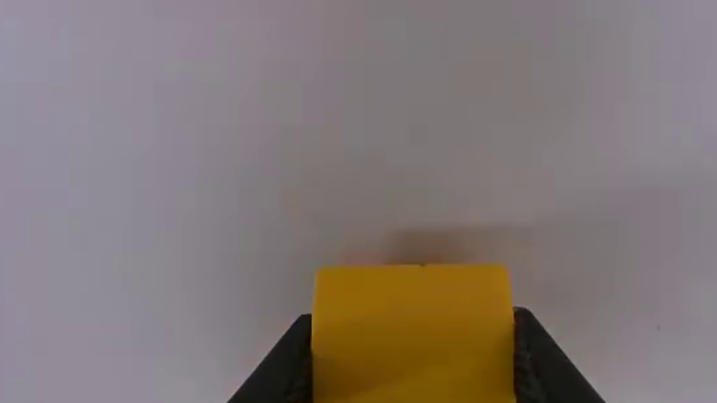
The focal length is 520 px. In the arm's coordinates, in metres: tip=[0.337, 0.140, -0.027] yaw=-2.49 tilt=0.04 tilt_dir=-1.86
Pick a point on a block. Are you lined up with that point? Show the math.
Block: at (415, 357)
Where the gripper would land: (412, 341)
Offset right in the image ≈ 0.000 m
Offset up in the image ≈ 0.010 m (as if seen from straight overhead; perspective puts the point's pixel below the landing spot)
Image right, in the arm's axes = (cos(yaw), sin(yaw)) = (cos(-2.49), sin(-2.49)) = (-0.795, -0.606)
Image up, in the arm's axes = (-sin(yaw), cos(yaw)) = (0.606, -0.795)
Move = offset right × image right + offset up × image up = 0.000 × (-0.795, -0.606) + 0.010 × (0.606, -0.795) = (0.006, -0.008) m
Goal = tip + move = (0.337, 0.140) + (0.006, -0.008) = (0.343, 0.132) m
Length of the move = √(0.006² + (-0.008)²) = 0.010 m
Lined up (within 0.02 m)? 0.010 < 0.02, so yes
